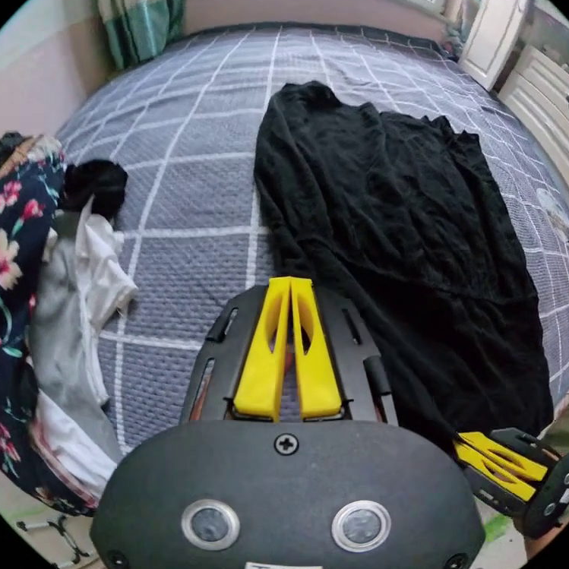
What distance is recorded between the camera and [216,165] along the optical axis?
0.33 meters

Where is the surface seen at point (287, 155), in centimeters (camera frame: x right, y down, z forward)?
(0.4, -19.8, 29.3)

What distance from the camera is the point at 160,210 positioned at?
0.30 meters

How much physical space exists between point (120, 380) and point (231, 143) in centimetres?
43.1

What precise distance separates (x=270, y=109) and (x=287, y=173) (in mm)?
216

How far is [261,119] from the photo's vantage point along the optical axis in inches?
14.50

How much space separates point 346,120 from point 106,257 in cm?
53.1

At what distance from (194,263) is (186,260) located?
0.01m

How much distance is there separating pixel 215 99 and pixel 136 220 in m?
0.39

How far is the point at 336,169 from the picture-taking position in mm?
317

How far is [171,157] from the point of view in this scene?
1.094 feet

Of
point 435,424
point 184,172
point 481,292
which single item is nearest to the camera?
point 435,424

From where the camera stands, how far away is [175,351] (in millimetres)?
238

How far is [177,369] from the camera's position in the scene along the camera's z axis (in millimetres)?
232

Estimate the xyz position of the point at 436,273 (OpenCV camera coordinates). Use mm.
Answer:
(204, -13, 243)

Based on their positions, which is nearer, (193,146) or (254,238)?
(254,238)

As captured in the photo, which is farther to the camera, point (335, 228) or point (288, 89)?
point (288, 89)

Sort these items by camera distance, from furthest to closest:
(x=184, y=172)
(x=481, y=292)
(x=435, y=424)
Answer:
1. (x=184, y=172)
2. (x=481, y=292)
3. (x=435, y=424)

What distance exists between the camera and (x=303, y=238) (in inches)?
9.93

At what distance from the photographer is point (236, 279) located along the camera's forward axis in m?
0.27

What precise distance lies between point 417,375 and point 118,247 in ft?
1.50

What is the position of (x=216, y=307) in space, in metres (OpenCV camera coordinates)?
(-0.085, 0.028, 0.256)

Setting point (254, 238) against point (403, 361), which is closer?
point (403, 361)
